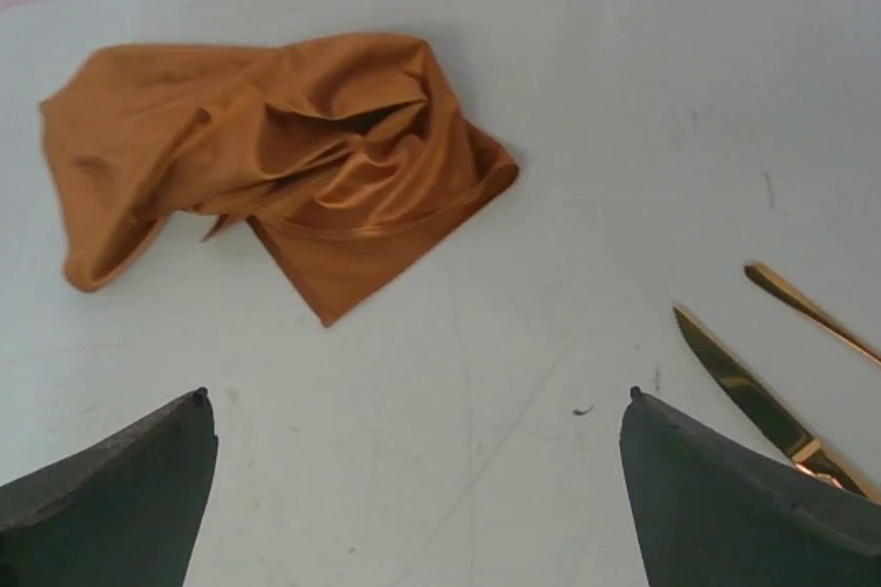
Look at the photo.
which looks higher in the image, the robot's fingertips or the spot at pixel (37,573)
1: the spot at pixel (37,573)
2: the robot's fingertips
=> 2
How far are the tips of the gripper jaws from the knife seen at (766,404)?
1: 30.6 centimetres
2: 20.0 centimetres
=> 1
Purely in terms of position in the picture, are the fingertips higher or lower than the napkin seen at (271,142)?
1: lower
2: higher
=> 1
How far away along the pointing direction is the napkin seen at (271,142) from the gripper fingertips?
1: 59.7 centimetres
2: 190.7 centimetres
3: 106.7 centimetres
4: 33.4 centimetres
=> 4
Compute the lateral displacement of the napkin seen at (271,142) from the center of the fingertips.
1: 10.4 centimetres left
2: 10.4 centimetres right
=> 1
